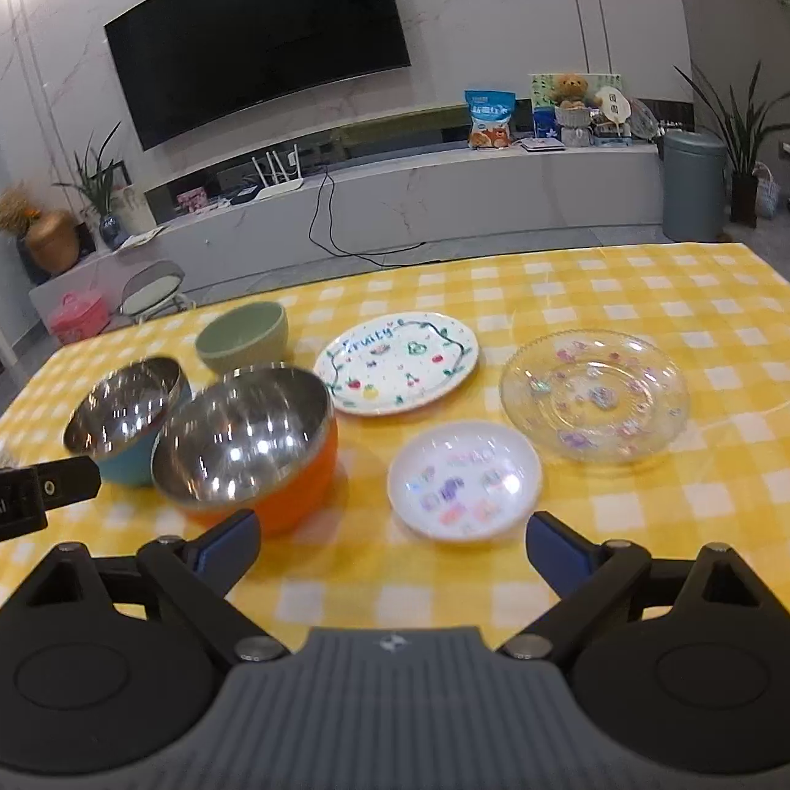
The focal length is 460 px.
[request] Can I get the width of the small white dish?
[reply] 9.7cm
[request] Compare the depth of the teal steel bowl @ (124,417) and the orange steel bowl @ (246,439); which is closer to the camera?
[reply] the orange steel bowl
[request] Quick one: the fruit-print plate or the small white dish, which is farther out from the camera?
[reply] the fruit-print plate
